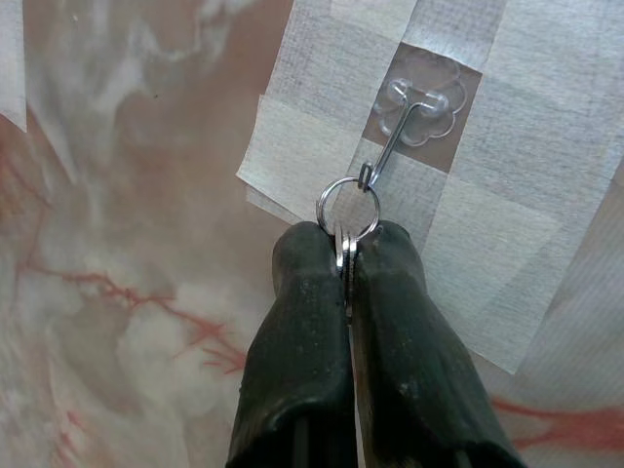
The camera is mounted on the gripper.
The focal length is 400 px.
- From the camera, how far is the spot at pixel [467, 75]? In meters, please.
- 0.09m.
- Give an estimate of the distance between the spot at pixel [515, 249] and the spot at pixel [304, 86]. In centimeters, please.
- 7cm.
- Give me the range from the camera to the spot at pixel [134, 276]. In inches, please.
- 6in.
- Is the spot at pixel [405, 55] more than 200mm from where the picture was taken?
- No.
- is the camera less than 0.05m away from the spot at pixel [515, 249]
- No.
